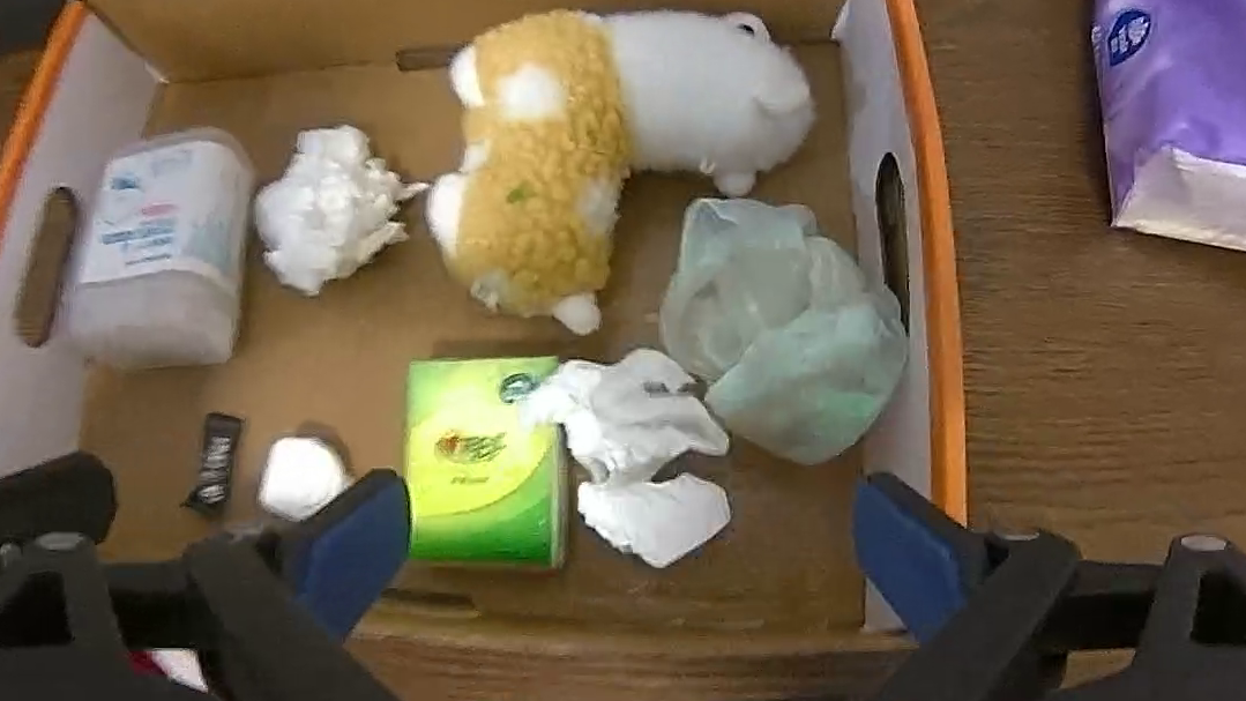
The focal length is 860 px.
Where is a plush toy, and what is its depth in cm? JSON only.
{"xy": [572, 98], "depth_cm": 26.3}
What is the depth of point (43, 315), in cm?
28.2
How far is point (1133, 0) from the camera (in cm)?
27.3
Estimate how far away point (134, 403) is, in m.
0.297
